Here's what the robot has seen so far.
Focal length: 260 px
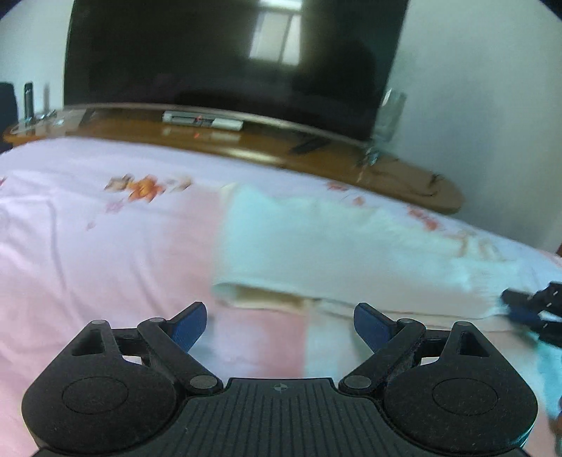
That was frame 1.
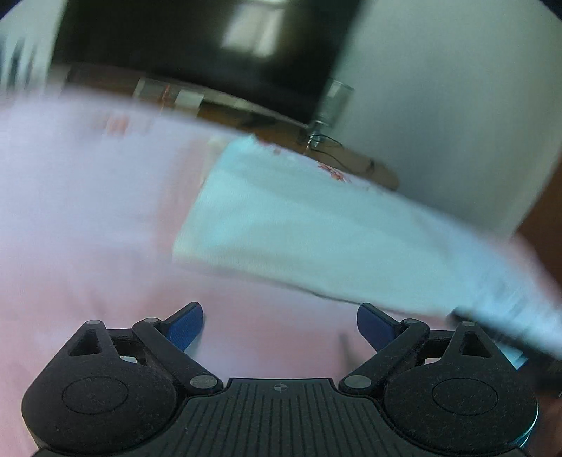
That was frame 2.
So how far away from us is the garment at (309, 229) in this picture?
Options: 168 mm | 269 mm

269 mm

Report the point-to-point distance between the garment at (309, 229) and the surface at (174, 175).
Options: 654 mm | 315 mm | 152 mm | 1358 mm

152 mm

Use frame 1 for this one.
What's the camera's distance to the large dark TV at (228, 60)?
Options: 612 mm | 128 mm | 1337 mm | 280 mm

612 mm

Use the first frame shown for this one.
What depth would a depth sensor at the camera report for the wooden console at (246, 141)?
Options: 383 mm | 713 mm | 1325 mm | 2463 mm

713 mm

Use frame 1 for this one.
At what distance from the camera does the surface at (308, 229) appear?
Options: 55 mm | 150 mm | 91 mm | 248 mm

248 mm

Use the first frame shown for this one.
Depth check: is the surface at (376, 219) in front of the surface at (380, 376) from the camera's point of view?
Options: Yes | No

No

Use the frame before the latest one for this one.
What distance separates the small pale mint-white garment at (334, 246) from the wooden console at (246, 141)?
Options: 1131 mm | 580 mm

580 mm

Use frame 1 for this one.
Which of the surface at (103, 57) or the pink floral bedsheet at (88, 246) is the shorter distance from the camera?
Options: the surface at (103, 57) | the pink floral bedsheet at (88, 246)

the pink floral bedsheet at (88, 246)

